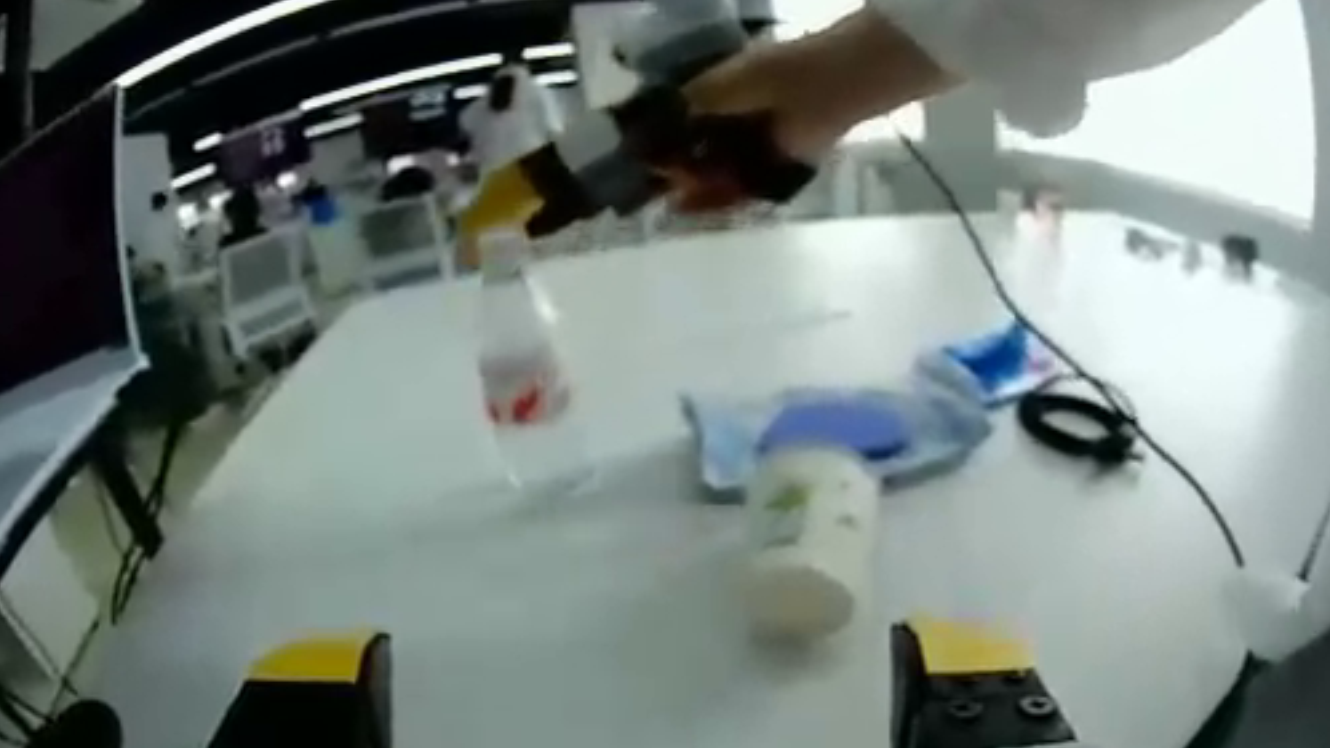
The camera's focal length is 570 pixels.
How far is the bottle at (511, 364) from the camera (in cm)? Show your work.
True span ≈ 5.1 cm
Edges: (480, 372), (560, 354)
Span in the image = sqrt((560 - 480)^2 + (372 - 354)^2) = 82 px
Depth = focal length * true span / span in the image = 570 * 5.1 / 82 = 35.5 cm
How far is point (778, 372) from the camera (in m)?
0.524
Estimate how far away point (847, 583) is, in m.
0.221
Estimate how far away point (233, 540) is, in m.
0.367
